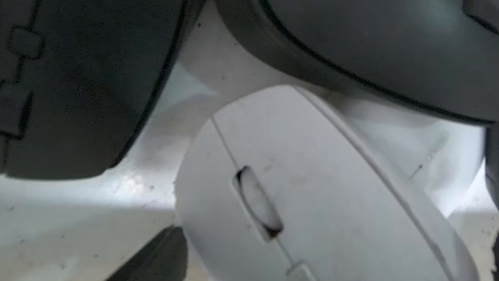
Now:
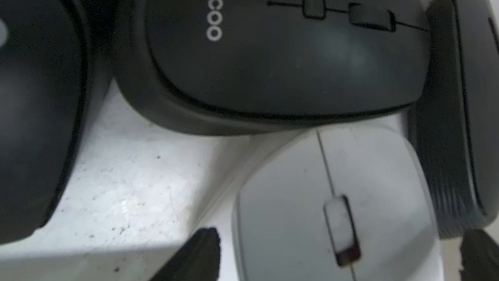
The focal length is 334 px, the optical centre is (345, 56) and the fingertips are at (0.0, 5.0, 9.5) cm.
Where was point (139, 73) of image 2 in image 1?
out of view
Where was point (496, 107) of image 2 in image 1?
out of view
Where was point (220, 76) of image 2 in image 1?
[316, 16]
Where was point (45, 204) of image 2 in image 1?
[121, 142]
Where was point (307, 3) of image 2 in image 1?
out of view
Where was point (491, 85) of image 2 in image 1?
out of view
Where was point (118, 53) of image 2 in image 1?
out of view
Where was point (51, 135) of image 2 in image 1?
[141, 67]
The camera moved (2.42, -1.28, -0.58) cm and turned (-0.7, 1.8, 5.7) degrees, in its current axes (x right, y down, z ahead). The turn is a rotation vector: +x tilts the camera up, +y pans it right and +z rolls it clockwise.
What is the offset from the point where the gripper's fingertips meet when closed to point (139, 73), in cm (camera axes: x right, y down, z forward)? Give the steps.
In image 1: out of view, so can't triangulate
Depth: about 8.1 cm
Right of the camera = (x - centre x) * depth / focal length = (139 - 345) * 8.1 / 334 = -5.0 cm
Down from the camera = (y - centre y) * depth / focal length = (73 - 56) * 8.1 / 334 = 0.4 cm
From the fingertips = (right, down, depth) - fingertips = (-5.0, 0.4, 8.1) - (0.0, 5.0, 9.5) = (-5.0, -4.6, -1.4) cm
Between the fingers? no
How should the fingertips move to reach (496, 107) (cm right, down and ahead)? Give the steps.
In image 1: out of view, so can't triangulate
Depth: about 11.9 cm
Right of the camera = (x - centre x) * depth / focal length = (496 - 345) * 11.9 / 334 = 5.4 cm
Down from the camera = (y - centre y) * depth / focal length = (107 - 56) * 11.9 / 334 = 1.8 cm
From the fingertips = (right, down, depth) - fingertips = (5.4, 1.8, 11.9) - (0.0, 5.0, 9.5) = (5.4, -3.2, 2.4) cm
Between the fingers? no
